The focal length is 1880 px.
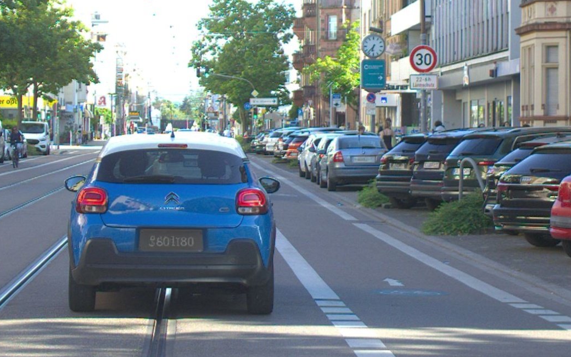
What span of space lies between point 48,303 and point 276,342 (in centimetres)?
357

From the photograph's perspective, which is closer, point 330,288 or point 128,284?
point 128,284

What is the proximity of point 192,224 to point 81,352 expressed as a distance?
2.09 m

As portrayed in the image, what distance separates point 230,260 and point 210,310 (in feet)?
4.67

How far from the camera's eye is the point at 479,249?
2592cm

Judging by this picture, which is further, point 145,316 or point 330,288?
point 330,288

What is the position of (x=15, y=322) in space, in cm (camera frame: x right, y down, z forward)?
(-217, 114, 1504)

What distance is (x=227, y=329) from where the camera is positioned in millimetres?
14407

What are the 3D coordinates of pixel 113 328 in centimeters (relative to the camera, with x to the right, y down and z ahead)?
(-132, 115, 1452)

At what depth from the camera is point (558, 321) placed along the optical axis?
50.8 feet

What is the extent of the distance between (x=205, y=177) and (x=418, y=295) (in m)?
3.98

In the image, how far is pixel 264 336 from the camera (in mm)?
13867

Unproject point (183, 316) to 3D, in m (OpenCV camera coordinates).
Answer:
(-0.83, 1.12, 15.43)

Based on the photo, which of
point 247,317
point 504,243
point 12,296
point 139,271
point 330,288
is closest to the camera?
point 139,271

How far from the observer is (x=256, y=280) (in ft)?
48.3

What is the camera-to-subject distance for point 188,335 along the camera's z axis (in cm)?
1406

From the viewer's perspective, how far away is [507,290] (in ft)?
62.5

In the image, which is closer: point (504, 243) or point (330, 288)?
point (330, 288)

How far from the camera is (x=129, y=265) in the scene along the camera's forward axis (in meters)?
14.6

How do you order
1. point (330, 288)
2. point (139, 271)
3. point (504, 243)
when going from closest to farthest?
point (139, 271) → point (330, 288) → point (504, 243)

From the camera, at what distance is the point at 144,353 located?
13.0m

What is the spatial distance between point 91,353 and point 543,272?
9383 millimetres

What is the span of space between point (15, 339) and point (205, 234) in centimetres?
186
